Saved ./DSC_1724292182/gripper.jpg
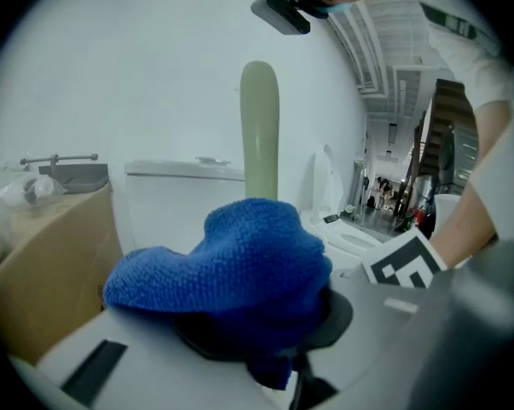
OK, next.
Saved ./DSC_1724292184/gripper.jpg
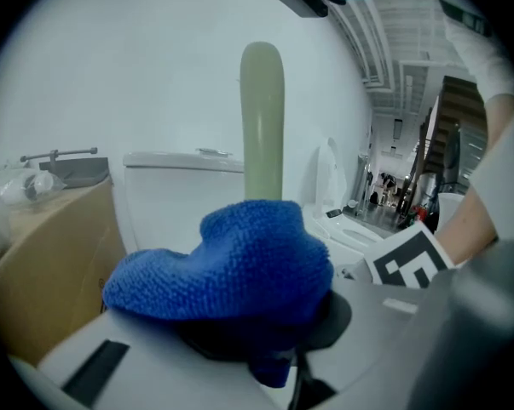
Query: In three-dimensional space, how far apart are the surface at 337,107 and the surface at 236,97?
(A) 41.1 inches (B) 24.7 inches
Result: A
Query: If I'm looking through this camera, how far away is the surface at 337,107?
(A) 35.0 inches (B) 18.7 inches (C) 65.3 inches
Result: A
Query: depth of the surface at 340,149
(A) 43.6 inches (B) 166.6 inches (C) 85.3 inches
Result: A
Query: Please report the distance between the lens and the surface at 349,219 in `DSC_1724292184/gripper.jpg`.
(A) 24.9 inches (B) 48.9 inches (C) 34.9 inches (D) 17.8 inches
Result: C
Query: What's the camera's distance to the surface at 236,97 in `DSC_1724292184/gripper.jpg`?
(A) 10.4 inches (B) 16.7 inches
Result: B
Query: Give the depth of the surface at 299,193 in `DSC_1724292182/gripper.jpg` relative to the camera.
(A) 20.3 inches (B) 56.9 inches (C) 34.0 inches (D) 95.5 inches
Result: C
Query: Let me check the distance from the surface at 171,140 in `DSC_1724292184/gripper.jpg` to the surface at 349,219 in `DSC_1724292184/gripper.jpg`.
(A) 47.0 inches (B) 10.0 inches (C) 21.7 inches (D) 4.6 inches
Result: A
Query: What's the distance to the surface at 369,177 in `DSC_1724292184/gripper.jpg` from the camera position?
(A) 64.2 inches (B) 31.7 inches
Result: A
